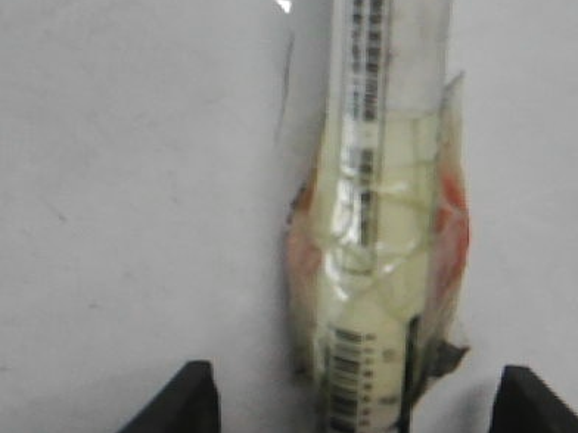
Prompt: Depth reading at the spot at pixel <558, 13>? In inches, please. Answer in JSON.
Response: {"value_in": 4.6}

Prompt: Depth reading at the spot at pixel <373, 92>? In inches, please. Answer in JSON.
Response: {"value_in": 3.6}

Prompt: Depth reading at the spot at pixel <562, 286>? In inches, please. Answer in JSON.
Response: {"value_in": 5.1}

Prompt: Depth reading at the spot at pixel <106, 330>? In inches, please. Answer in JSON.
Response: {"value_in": 4.7}

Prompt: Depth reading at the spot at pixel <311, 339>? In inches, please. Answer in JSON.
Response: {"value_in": 4.2}

